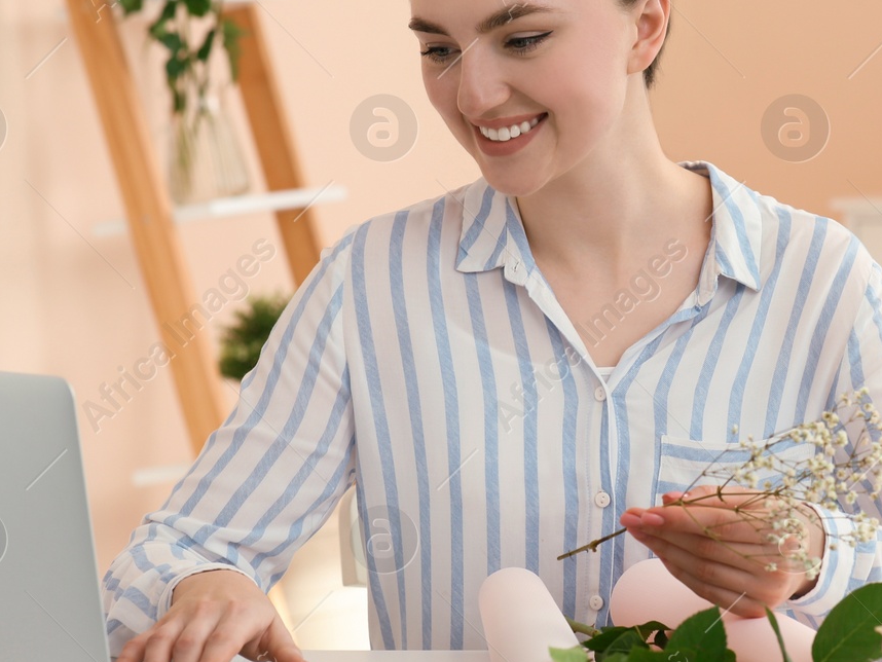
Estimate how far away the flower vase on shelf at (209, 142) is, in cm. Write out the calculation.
Endpoints: (209, 94), (209, 201)
Physical size ≈ 23.4 cm
Size in the image = 201 − 94 = 107 px
Focal length ≈ 1660 px
Distance = focal length × physical size / size in the image = 1660 × 23.4 / 107 = 363.0 cm
